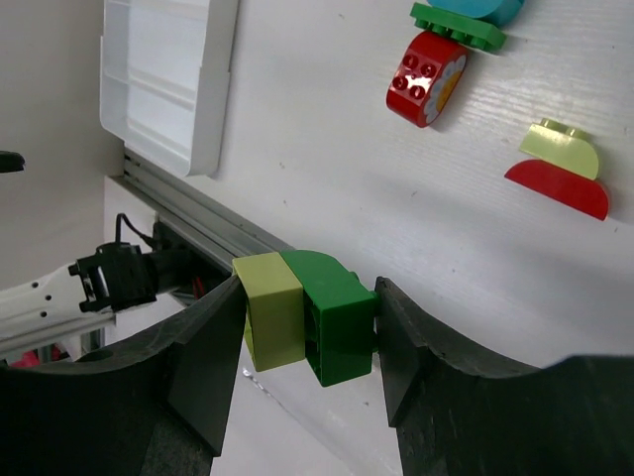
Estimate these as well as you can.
Input: i need the depth for the lime dome at (560, 143)
Measure in millimetres.
Output: The lime dome at (560, 143) sits about 235 mm away.
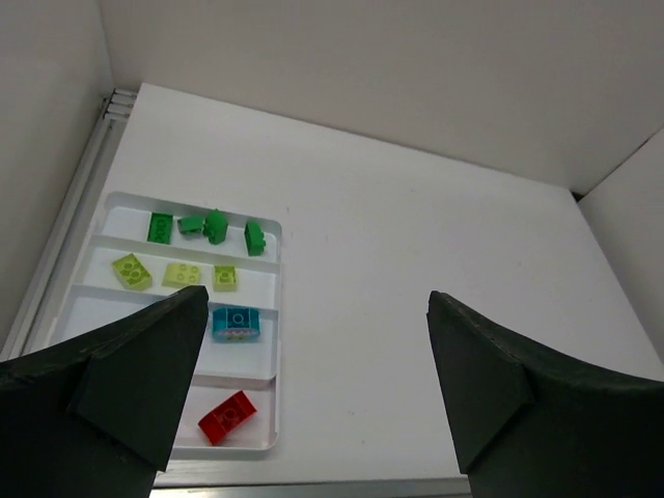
Input: i need the depth for the teal lego at (236, 323)
Measure in millimetres.
Output: The teal lego at (236, 323) sits about 531 mm away.
